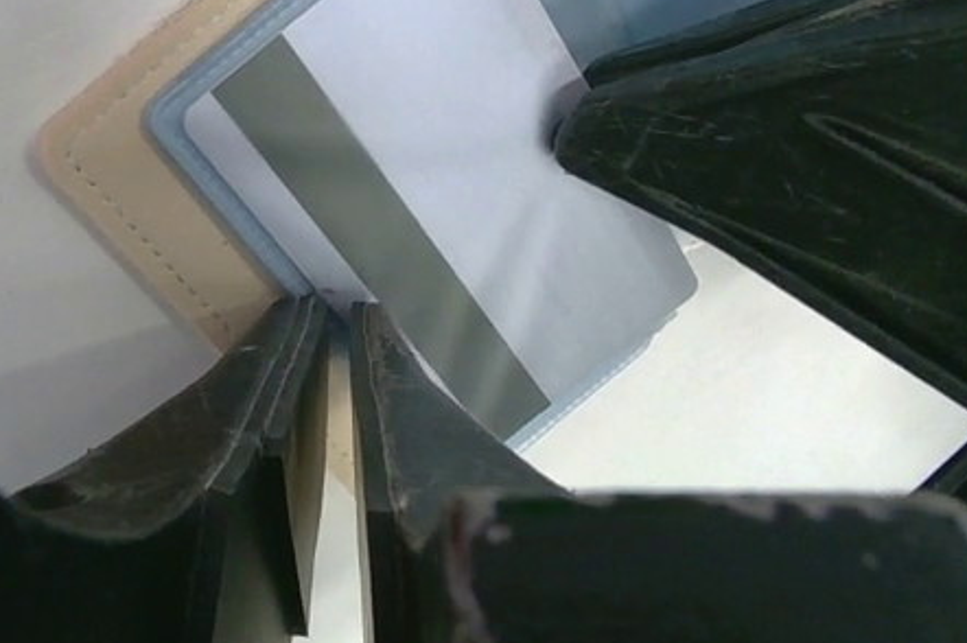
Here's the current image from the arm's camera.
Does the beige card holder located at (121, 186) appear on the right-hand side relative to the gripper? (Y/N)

N.

